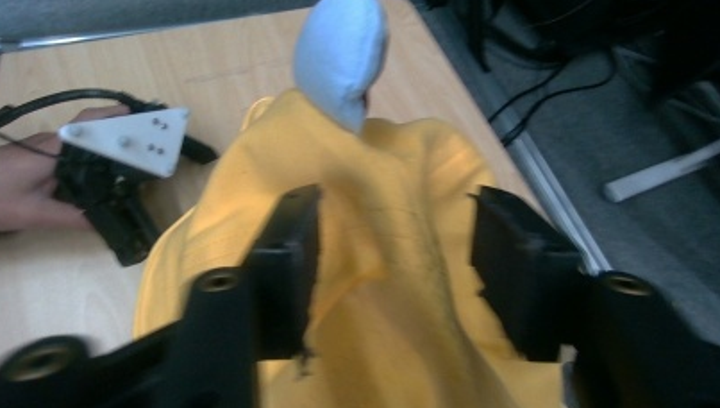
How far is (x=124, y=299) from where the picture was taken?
336 millimetres

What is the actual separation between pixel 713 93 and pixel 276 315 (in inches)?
82.61

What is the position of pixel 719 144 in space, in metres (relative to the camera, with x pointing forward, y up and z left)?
(1.259, 0.195, -1.170)

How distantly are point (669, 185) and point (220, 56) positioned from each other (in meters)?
1.571

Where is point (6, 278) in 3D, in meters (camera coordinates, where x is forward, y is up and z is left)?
(0.323, -0.062, 0.297)

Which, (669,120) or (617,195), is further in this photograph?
(669,120)

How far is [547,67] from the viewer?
1.491 meters

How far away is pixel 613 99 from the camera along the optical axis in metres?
1.499

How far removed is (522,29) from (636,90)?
20.65 inches

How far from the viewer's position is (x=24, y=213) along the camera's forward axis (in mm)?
289

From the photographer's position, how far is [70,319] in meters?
0.322

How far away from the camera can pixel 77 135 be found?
0.225 metres

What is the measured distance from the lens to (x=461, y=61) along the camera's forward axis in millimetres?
1404

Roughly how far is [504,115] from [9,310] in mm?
1356

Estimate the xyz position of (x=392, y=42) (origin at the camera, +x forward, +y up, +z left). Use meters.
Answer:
(0.517, 0.217, -0.043)

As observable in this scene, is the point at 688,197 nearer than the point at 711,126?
Yes

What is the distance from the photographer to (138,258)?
0.302 metres

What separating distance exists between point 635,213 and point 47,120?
153.8 centimetres

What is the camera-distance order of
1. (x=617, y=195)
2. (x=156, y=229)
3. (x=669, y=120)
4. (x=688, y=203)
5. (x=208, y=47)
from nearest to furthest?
(x=156, y=229), (x=208, y=47), (x=617, y=195), (x=688, y=203), (x=669, y=120)

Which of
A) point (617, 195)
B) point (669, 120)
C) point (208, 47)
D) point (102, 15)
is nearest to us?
point (208, 47)

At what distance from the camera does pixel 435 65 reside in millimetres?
518

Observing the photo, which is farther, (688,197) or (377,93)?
(688,197)

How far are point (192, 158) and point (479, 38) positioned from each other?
1.277m
